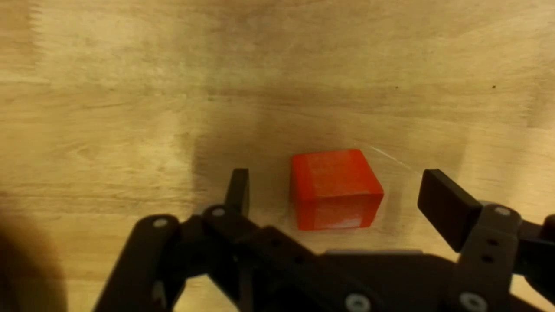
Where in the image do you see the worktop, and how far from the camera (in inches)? <130, 112>, 7 in
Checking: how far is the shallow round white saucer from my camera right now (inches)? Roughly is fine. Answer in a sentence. I can't see the shallow round white saucer here.
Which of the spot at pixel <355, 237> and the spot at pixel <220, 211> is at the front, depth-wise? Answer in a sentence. That's the spot at pixel <220, 211>.
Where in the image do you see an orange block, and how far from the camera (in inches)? <336, 190>, 6 in
